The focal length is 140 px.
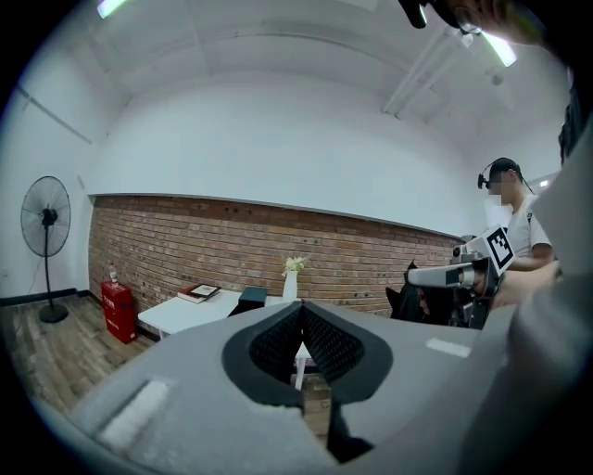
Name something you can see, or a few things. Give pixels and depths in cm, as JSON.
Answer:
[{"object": "table", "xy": [181, 314], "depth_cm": 50.7}]

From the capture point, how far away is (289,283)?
0.921 m

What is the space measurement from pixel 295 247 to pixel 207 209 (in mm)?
794

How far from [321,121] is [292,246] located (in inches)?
44.73

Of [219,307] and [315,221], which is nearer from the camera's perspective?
[219,307]

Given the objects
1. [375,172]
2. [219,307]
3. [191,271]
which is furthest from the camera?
[375,172]

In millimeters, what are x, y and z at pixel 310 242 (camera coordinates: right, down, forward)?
(89, 62, 1100)

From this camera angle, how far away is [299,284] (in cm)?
105.9

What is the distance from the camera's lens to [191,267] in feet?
3.166

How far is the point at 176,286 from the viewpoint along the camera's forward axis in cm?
93.0

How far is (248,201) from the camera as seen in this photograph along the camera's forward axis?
0.966 m

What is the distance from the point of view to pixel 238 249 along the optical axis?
102.8 cm

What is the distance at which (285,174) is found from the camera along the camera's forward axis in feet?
3.191

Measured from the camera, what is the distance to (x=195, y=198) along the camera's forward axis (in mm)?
1016

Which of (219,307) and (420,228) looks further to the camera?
(420,228)

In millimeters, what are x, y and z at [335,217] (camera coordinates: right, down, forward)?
(303, -144, 1143)

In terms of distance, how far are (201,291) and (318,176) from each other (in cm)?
113.4

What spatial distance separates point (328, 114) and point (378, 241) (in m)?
1.289
